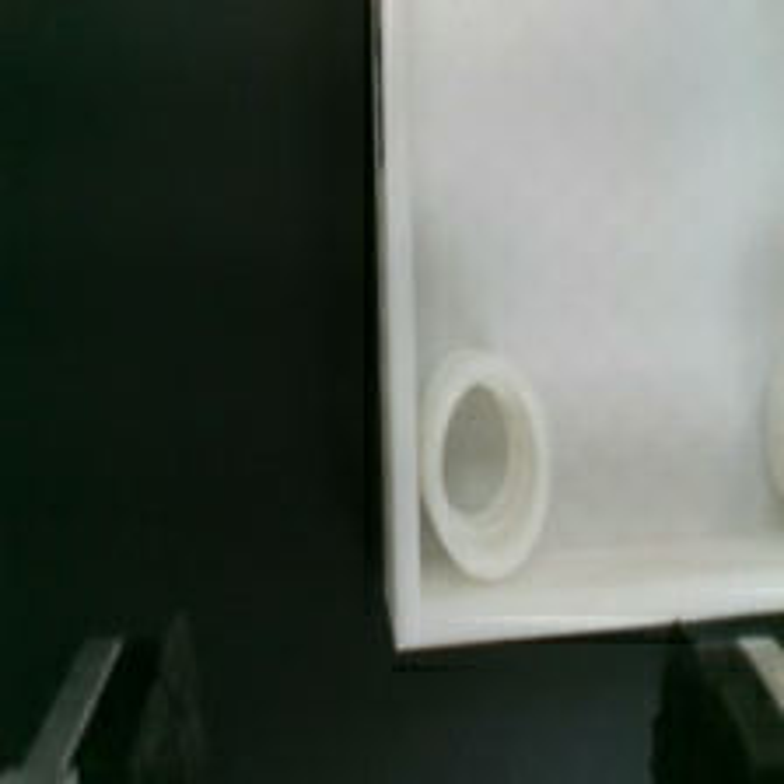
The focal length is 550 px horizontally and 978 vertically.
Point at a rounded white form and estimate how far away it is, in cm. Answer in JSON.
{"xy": [495, 544], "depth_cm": 14.9}
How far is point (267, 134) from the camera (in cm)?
16.1
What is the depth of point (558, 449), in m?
0.174
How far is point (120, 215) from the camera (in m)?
0.157
